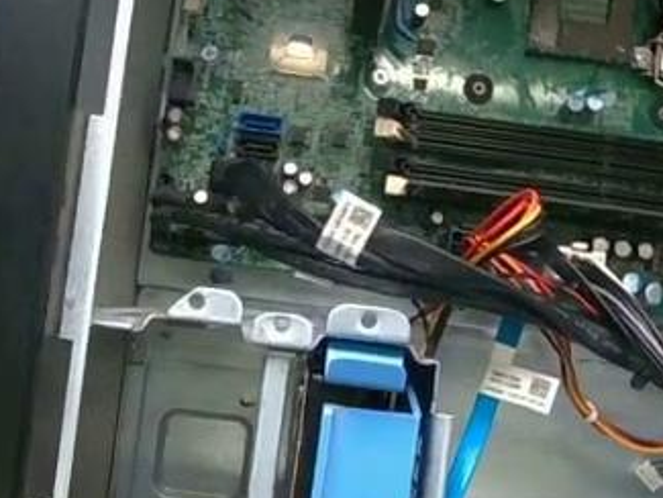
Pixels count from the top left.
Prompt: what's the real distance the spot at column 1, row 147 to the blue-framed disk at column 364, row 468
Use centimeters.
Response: Straight line: 9.6 cm.

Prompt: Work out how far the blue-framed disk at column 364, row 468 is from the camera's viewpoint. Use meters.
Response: About 0.169 m from the camera.

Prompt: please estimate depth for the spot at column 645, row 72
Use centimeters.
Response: Approximately 31.8 cm.

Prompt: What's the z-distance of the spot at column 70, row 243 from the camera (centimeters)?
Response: Somewhere near 15.9 cm.

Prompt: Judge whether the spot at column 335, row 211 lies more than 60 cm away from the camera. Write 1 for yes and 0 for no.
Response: 0

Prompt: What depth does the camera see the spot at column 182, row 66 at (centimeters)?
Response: Approximately 30.7 cm.

